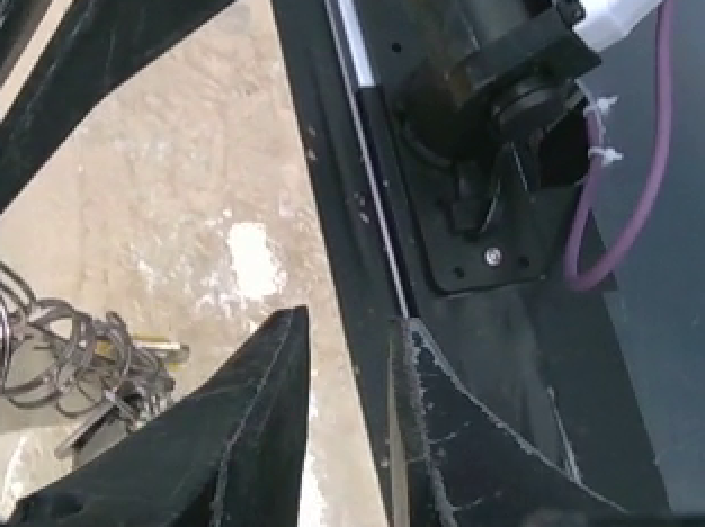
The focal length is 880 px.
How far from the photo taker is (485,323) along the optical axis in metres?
0.48

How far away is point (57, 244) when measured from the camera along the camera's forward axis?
0.44 m

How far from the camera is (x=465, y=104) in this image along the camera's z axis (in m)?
0.39

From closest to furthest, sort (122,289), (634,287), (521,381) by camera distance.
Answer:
(122,289), (521,381), (634,287)

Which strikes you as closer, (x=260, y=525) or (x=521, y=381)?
(x=260, y=525)

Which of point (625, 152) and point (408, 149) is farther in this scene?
point (625, 152)

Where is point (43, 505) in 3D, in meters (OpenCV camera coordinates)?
(-0.025, 0.020, 0.075)

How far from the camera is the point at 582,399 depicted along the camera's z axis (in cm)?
47.6

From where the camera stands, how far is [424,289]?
0.47 m

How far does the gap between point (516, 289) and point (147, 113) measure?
0.730ft

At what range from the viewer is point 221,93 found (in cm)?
48.7

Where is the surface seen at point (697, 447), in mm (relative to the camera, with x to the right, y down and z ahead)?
(190, 101, 484)

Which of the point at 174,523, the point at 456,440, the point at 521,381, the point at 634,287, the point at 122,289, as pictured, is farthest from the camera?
the point at 634,287

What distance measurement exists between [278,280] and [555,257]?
159 millimetres

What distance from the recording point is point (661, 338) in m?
0.50

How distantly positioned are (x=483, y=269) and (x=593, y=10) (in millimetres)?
167

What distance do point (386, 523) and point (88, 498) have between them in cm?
37.5

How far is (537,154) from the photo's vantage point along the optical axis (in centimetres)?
51.3

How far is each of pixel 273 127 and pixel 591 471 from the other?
0.25 m

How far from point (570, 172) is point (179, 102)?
0.23m

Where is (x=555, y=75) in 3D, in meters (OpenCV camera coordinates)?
(0.093, -0.086, 0.391)

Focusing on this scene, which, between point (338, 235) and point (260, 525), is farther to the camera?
point (338, 235)

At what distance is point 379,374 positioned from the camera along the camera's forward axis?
1.506ft
